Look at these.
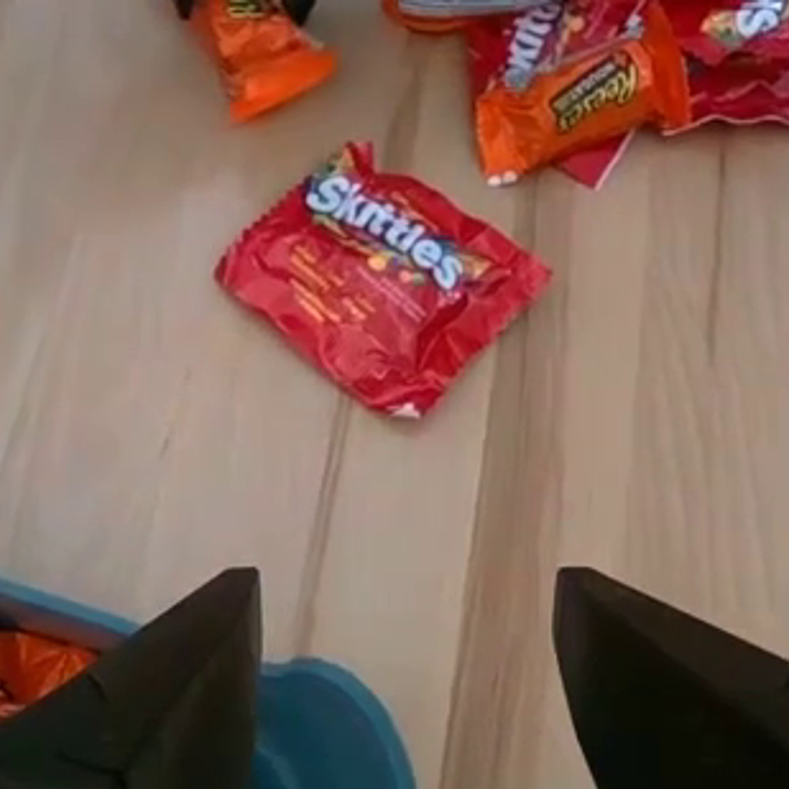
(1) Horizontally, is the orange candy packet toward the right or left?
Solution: left
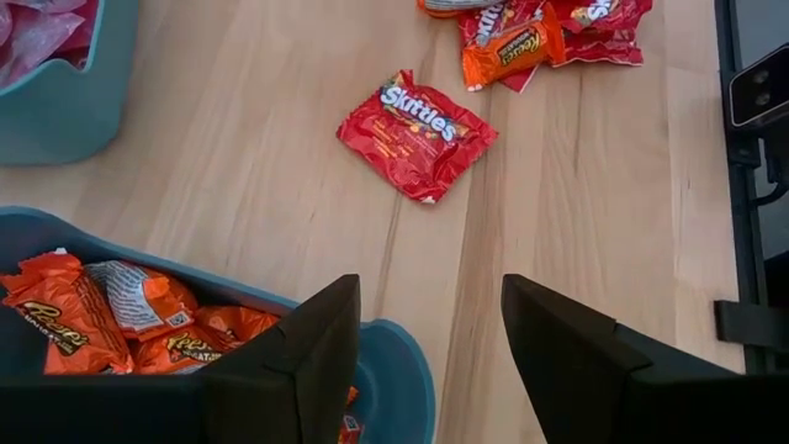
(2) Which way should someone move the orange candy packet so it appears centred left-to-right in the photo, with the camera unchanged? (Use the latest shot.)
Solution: right
